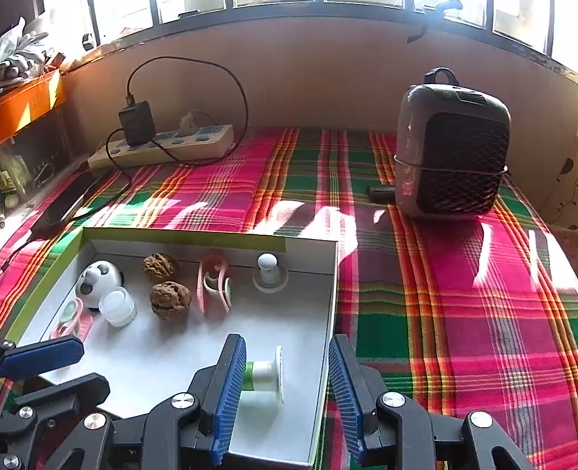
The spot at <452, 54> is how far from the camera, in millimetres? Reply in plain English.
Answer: It's about 358 millimetres away.
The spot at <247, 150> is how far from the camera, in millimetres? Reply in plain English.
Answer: It's about 422 millimetres away.
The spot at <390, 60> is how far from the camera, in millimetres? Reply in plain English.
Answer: It's about 390 millimetres away.
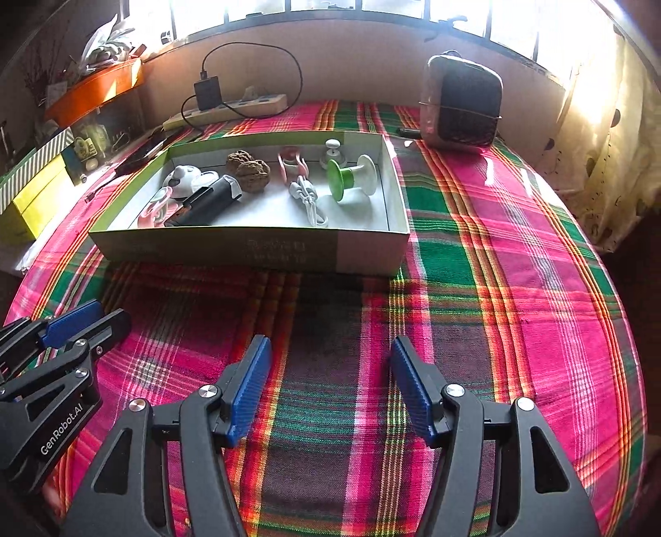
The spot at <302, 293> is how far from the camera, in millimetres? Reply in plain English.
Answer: It's about 145 millimetres away.
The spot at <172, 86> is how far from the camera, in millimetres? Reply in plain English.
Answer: It's about 392 millimetres away.
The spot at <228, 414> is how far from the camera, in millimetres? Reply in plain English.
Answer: It's about 66 millimetres away.
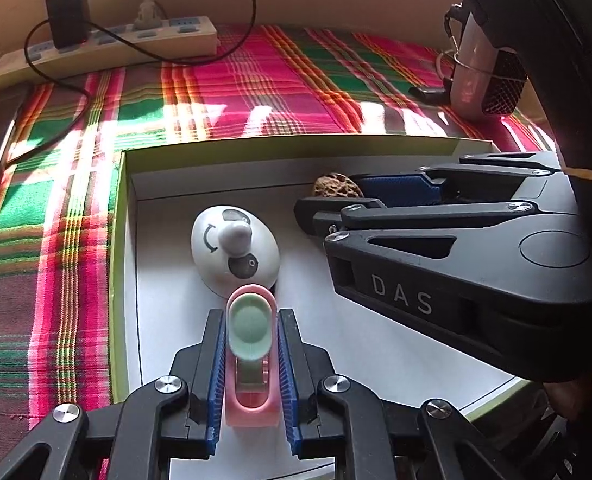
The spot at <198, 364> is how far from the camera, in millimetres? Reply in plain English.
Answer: It's about 86 millimetres away.
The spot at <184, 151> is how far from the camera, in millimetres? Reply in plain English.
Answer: It's about 148 millimetres away.
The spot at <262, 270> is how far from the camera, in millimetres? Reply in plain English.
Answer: It's about 136 millimetres away.
